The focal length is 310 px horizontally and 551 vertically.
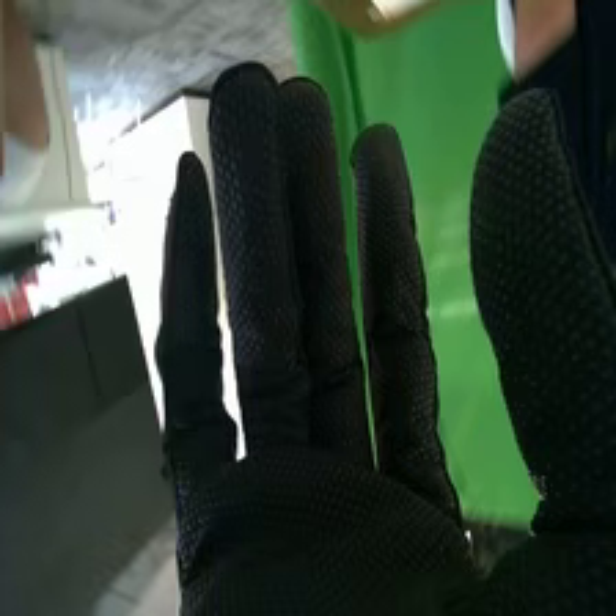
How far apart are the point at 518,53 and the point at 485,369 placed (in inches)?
31.99

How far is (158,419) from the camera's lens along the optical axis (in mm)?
737

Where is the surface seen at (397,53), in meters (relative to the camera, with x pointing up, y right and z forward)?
(0.536, 0.326, 1.169)

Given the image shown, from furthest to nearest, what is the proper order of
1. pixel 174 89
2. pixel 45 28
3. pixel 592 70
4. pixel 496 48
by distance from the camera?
1. pixel 174 89
2. pixel 45 28
3. pixel 496 48
4. pixel 592 70

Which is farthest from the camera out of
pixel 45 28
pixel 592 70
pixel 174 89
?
pixel 174 89

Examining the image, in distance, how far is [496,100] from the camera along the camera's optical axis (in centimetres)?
108.2

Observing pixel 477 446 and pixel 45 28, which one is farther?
pixel 45 28

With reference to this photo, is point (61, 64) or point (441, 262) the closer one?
point (441, 262)

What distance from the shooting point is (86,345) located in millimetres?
641

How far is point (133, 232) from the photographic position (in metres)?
2.897

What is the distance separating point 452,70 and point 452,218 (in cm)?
30.0

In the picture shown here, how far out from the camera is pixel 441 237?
47.04 inches

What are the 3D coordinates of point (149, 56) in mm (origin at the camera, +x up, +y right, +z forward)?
(928, -1066, 2038)

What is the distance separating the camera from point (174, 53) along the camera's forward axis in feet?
6.859

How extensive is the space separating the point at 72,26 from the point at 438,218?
1.943 m

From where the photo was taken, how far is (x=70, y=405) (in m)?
0.614

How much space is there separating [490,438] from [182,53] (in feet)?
7.305

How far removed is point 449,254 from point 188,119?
2.208 metres

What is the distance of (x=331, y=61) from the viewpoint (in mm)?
1287

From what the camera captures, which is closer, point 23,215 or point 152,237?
point 23,215

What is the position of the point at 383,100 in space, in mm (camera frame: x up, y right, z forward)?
(449, 282, 1202)

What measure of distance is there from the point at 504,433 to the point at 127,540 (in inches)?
51.13

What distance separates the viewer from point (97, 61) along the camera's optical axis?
1.939 metres
